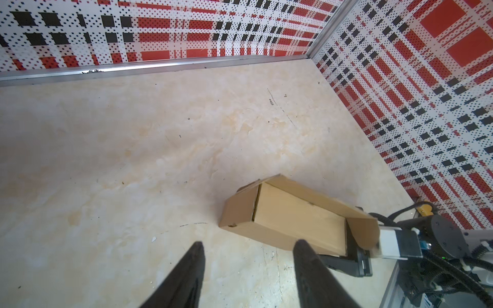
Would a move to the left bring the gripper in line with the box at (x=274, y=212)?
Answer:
no
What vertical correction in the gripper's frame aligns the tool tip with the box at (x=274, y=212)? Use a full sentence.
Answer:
The up/down offset of the box at (x=274, y=212) from the tool axis, in the gripper's own frame, is 3.0 inches down.
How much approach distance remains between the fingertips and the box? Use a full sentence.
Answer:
Along the gripper's pointing direction, the box lies ahead of the fingertips by 4.1 inches.
